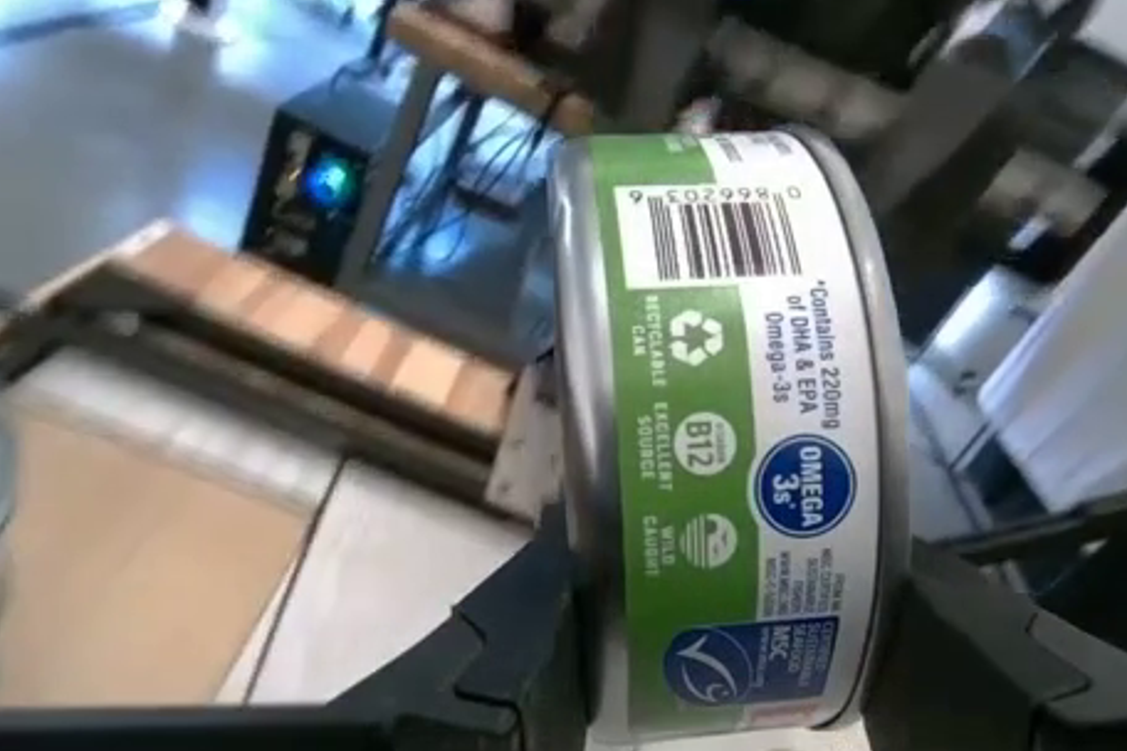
distance from camera to the can at pixel (727, 339): 3.1 inches
the can at pixel (727, 339) grip opening: 1.3 inches
longest side of the can at pixel (727, 339): 2.7 inches
